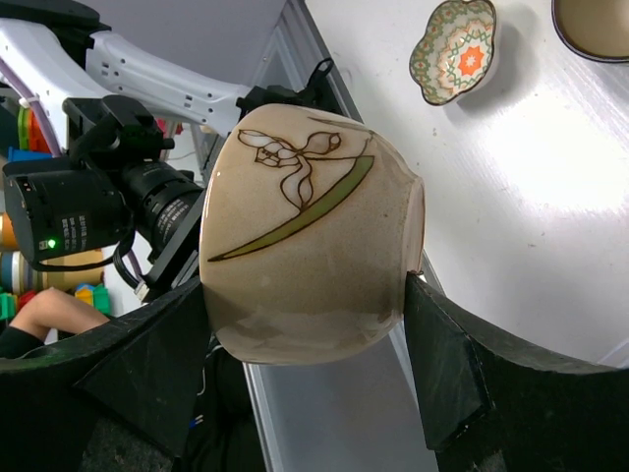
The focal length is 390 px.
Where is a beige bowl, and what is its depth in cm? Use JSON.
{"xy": [313, 228], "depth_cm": 12.6}
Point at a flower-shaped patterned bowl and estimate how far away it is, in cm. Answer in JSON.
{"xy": [453, 58], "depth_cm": 40.3}
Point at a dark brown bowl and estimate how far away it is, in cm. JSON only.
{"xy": [593, 27], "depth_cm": 27.6}
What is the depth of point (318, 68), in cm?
60.5
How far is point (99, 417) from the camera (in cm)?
7.2
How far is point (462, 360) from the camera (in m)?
0.08
